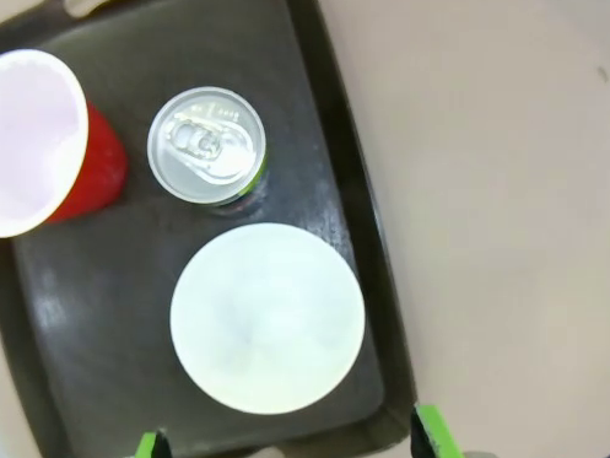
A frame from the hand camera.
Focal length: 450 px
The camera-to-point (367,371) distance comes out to 31 centimetres.
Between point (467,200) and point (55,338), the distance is 34 centimetres.
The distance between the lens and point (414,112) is 34 centimetres.
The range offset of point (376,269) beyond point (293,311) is 7 centimetres.
